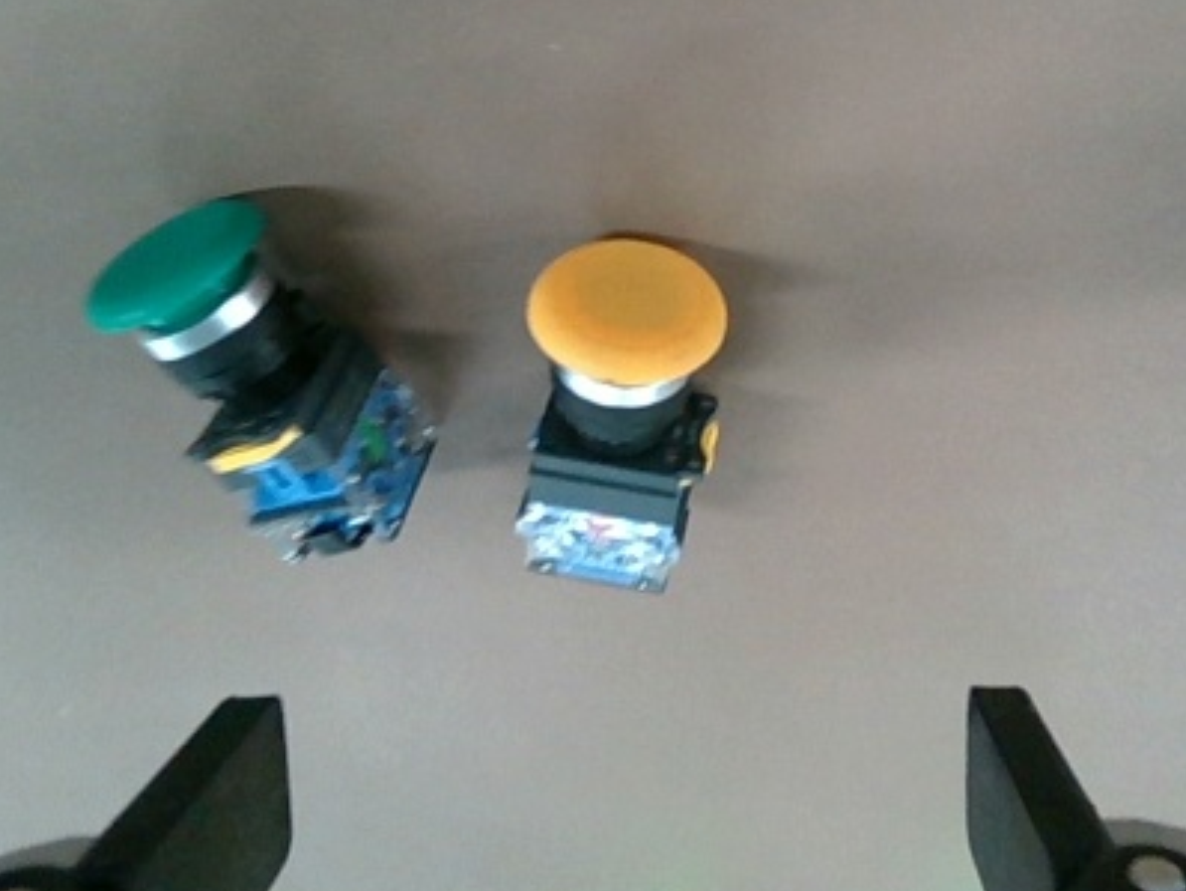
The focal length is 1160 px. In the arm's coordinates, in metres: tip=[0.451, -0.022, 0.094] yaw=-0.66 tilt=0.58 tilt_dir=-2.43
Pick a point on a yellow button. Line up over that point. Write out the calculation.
Yellow button: at (621, 403)
Where the gripper would land: (699, 361)
Gap right in the picture ≈ -0.015 m
Gap up in the picture ≈ -0.009 m
Picture right, in the arm's axes = (cos(yaw), sin(yaw)) = (cos(-0.66), sin(-0.66)) = (0.790, -0.613)
Picture up, in the arm's axes = (-sin(yaw), cos(yaw)) = (0.613, 0.790)
Move = gap right × picture right + gap up × picture up = -0.015 × (0.790, -0.613) + (-0.009) × (0.613, 0.790) = (-0.017, 0.002) m
Target = tip + move = (0.451, -0.022) + (-0.017, 0.002) = (0.434, -0.020) m
Distance to move = √((-0.017)² + 0.002²) = 0.017 m
Lined up before moving (within 0.02 m)? 0.017 < 0.02, so yes
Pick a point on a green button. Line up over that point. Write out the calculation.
Green button: at (251, 373)
Where the gripper would land: (699, 361)
Gap right in the picture ≈ -0.093 m
Gap up in the picture ≈ -0.010 m
Picture right, in the arm's axes = (cos(yaw), sin(yaw)) = (cos(-0.66), sin(-0.66)) = (0.790, -0.613)
Picture up, in the arm's axes = (-sin(yaw), cos(yaw)) = (0.613, 0.790)
Move = gap right × picture right + gap up × picture up = -0.093 × (0.790, -0.613) + (-0.010) × (0.613, 0.790) = (-0.080, 0.049) m
Target = tip + move = (0.451, -0.022) + (-0.080, 0.049) = (0.371, 0.027) m
Distance to move = √((-0.080)² + 0.049²) = 0.094 m
Lined up before moving (within 0.02 m)? 0.094 ≥ 0.02, so no
